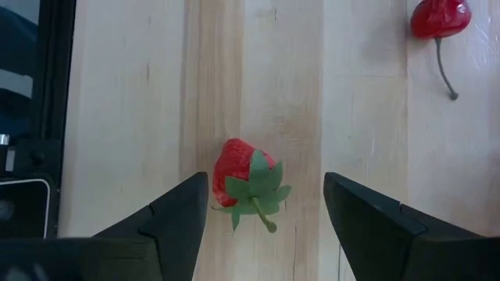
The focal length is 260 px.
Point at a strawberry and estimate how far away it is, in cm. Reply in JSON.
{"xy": [248, 193], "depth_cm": 10.6}
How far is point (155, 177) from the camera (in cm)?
13.4
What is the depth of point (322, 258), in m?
0.130
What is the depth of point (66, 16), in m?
0.141
